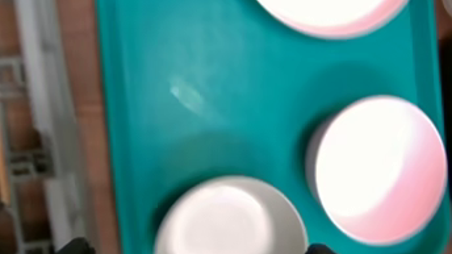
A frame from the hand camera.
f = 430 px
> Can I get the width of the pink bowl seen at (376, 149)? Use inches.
4.6 in or so.
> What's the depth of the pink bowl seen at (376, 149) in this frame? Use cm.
That's 38.6 cm.
